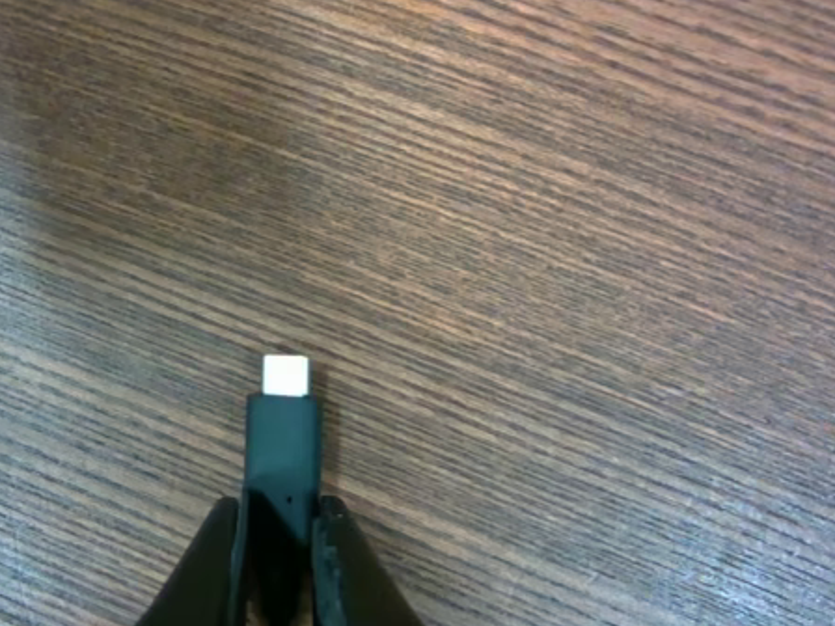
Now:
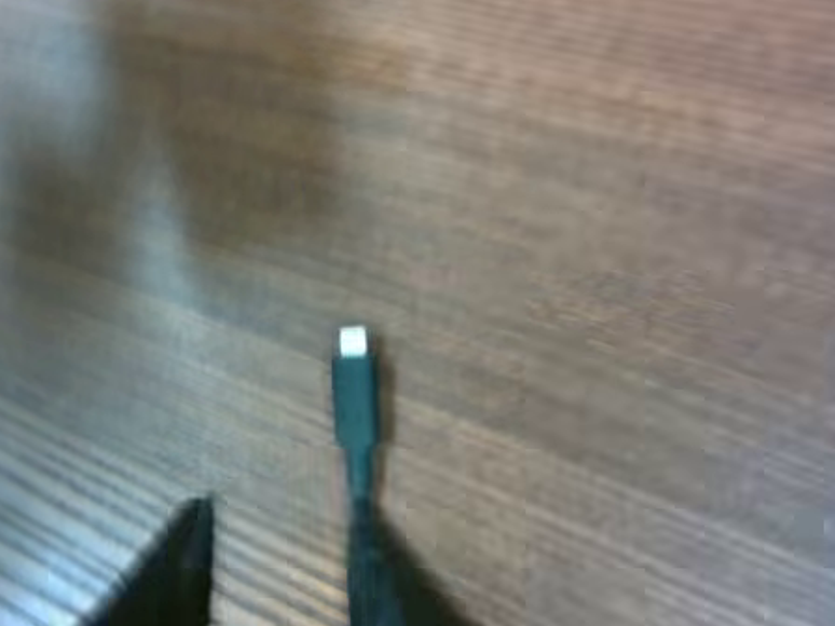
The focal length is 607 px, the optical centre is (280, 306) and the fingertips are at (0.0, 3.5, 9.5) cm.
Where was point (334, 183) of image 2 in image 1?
[304, 161]
